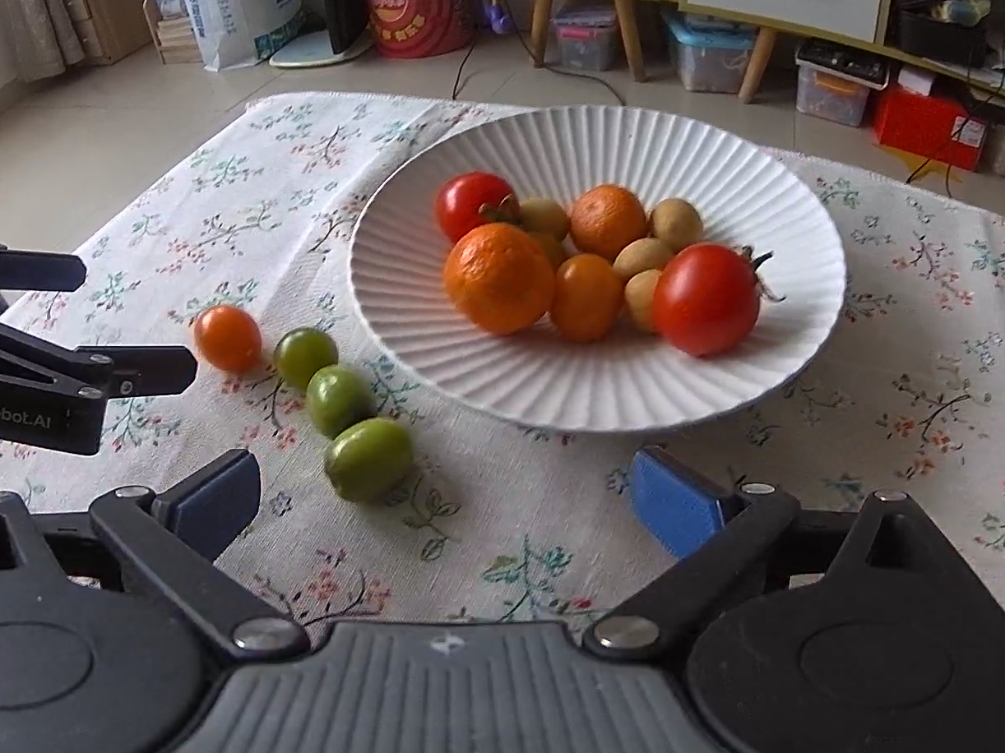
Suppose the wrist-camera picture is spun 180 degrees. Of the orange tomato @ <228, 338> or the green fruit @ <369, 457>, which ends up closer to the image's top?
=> the green fruit
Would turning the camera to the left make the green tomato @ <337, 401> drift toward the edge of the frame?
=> no
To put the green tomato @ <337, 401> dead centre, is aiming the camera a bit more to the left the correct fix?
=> yes
